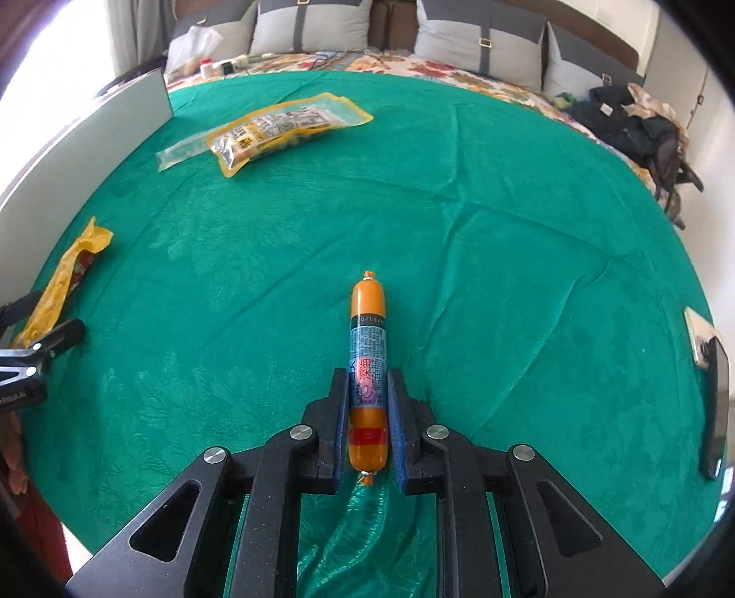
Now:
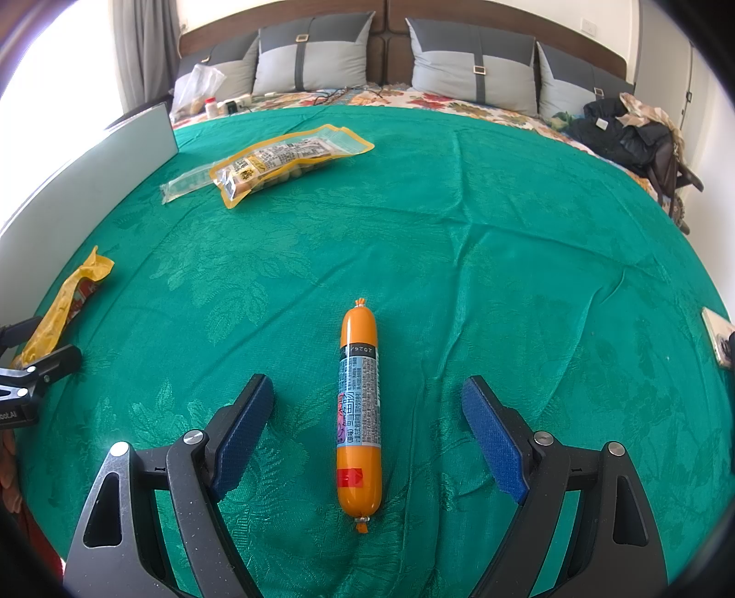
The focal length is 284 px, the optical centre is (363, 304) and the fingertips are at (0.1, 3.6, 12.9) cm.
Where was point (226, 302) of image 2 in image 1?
[226, 272]
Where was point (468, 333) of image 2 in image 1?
[452, 309]
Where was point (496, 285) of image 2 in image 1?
[482, 264]
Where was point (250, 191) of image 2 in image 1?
[248, 160]
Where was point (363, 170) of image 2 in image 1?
[361, 141]
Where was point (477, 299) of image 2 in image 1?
[463, 276]
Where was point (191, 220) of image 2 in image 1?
[189, 188]
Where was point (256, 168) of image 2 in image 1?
[254, 137]
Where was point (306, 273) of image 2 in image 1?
[302, 244]
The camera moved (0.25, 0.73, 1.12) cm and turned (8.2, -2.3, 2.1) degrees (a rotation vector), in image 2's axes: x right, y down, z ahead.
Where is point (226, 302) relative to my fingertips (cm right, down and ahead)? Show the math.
Same point in image 1: (226, 272)
Lens distortion: too large to triangulate
Estimated depth ≈ 15.2 cm
Right of the camera ≈ -8.0 cm
Down from the camera ≈ -0.1 cm
Offset = (right, down, depth) − fingertips = (-8.0, -0.1, 15.2) − (0.1, 3.6, 12.9) = (-8.1, -3.7, 2.3) cm
Is that point where the fingertips would close? no
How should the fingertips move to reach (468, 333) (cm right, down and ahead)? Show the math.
Same point in image 1: (452, 309)
Lens distortion: too large to triangulate
Estimated depth ≈ 13.7 cm
Right of the camera ≈ 5.4 cm
Down from the camera ≈ 1.5 cm
Offset = (right, down, depth) − fingertips = (5.4, 1.5, 13.7) − (0.1, 3.6, 12.9) = (5.3, -2.1, 0.8) cm
Is that point where the fingertips would close? no
